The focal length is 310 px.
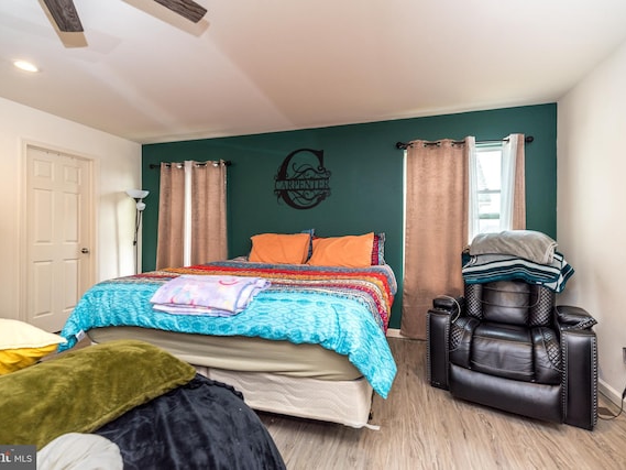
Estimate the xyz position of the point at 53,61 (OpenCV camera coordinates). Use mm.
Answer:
(-1939, -1298, 2334)

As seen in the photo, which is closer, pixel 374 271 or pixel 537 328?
pixel 537 328

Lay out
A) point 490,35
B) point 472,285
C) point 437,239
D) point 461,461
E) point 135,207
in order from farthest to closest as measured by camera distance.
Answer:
point 135,207, point 437,239, point 472,285, point 490,35, point 461,461

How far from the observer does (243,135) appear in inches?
164

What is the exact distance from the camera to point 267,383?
182 cm

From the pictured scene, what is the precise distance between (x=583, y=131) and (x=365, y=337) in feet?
8.45

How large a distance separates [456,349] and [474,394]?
0.94 ft

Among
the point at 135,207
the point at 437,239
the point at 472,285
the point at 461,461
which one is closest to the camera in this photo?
the point at 461,461

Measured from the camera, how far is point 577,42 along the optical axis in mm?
2080

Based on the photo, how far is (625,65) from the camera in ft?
6.77

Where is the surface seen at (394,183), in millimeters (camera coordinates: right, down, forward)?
(930, -592, 3584)

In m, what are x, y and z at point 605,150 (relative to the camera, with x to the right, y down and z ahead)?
(2.11, -0.61, 2.27)

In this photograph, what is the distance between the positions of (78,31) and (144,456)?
1959mm

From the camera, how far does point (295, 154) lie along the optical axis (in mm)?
3952

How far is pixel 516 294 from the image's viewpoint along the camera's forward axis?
234 centimetres

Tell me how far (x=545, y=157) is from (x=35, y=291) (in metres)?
5.50

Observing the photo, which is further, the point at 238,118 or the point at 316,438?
the point at 238,118

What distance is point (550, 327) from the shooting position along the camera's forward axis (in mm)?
2183

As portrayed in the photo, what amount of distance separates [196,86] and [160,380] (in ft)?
8.54

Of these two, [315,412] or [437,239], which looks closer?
[315,412]

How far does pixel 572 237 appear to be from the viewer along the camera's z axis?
274 cm

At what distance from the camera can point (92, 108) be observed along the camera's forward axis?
10.6ft

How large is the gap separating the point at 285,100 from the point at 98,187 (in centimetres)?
274
